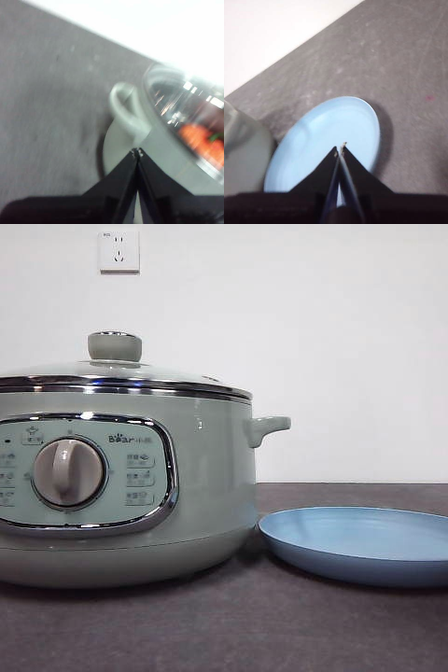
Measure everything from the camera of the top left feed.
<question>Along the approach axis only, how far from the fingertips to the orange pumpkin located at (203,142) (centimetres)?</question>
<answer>14.7 centimetres.</answer>
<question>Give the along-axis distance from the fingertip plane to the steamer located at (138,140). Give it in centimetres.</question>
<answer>8.2 centimetres.</answer>
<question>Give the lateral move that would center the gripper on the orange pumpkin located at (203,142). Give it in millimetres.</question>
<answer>Right 93 millimetres.</answer>
